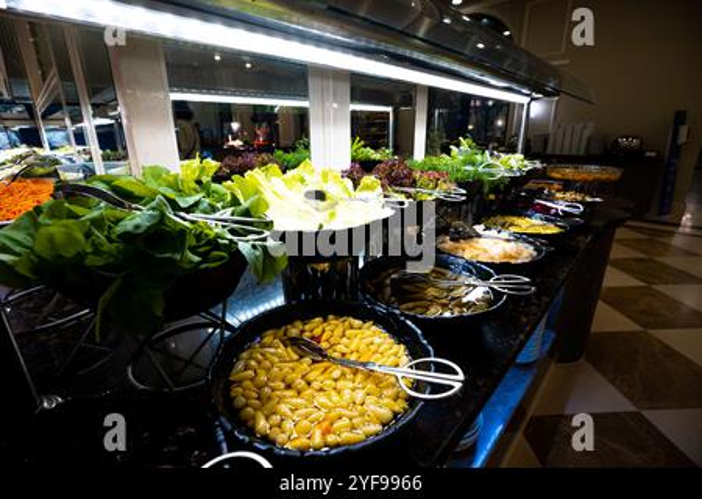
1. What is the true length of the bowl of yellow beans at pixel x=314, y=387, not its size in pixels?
Roughly 28.3 cm
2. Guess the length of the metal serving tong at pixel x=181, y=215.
Roughly 29.6 cm
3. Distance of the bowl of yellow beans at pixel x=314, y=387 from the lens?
Roughly 55.7 cm
